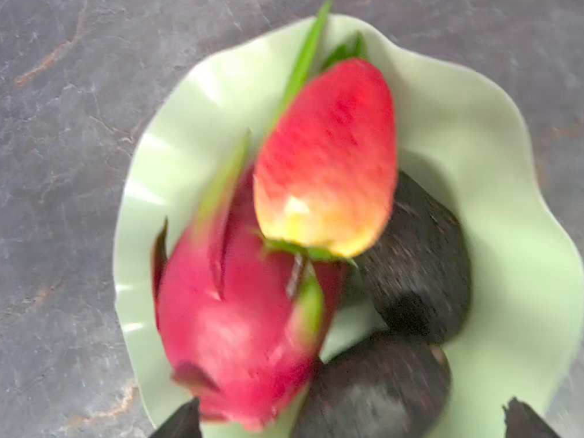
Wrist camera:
From the camera's view, if a tape measure were pulled out from the gripper to reach the glossy dragon fruit located at x=244, y=300, which way would it extend, right or left? left
If the image were rotated 180 degrees, which side of the avocado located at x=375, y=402 would the glossy dragon fruit located at x=244, y=300 be on, right or left? right
If you crop this photo from the top edge downward, is the glossy dragon fruit located at x=244, y=300 the last of the two to be cut away, compared with the avocado? no
If this photo were cut into a left photo and a right photo, which one, right or left, would the pale green fruit bowl located at x=460, y=124 mostly fit into? right
